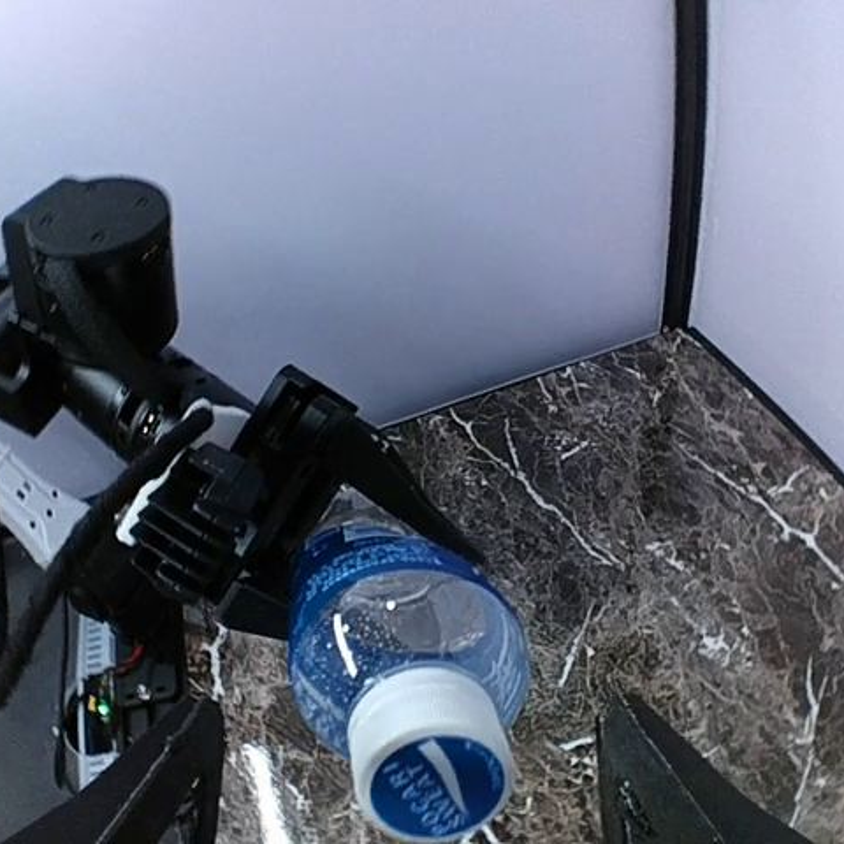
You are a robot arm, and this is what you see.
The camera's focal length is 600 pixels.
[request] Give the vector from the gripper fingertips to the blue label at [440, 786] in inches, in the camera frame with x right, y up, z backward.
[reply] (0.2, -0.4, 0.1)
